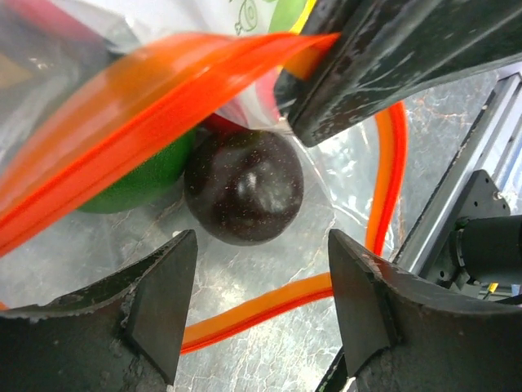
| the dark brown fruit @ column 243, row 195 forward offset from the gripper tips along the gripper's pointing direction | 1.7 cm |
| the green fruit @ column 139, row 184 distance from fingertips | 6.1 cm |
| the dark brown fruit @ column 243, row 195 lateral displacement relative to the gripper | 0.8 cm left |
